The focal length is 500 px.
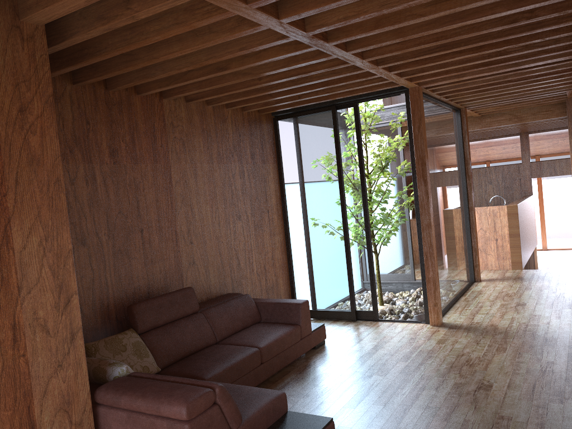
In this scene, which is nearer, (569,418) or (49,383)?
(49,383)

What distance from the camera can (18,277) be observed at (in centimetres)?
211

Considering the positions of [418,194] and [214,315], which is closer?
[214,315]

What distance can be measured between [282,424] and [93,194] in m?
2.00

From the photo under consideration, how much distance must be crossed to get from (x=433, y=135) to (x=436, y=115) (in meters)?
0.30

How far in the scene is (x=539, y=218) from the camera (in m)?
11.1

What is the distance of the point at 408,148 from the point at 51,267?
8.37 metres

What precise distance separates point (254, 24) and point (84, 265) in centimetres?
195

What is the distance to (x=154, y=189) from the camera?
155 inches

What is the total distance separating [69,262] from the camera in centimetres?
232

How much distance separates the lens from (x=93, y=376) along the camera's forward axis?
8.88 feet

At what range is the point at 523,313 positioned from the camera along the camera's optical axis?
4902mm

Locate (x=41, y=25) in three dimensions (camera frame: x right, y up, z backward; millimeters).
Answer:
(-1158, 879, -2267)

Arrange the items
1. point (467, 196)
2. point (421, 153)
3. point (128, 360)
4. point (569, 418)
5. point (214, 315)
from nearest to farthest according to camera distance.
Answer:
point (569, 418) < point (128, 360) < point (214, 315) < point (421, 153) < point (467, 196)

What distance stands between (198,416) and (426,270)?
311cm

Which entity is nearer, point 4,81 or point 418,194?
point 4,81

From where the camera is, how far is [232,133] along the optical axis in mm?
4863

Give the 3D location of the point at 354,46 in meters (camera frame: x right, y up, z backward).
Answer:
(0.39, 1.11, -3.21)

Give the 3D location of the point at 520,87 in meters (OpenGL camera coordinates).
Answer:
(2.49, 1.42, -5.43)

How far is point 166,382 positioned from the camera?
2418mm

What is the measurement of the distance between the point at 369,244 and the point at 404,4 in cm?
298

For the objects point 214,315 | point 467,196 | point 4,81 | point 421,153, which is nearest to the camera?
point 4,81

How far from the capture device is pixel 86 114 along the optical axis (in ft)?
11.3
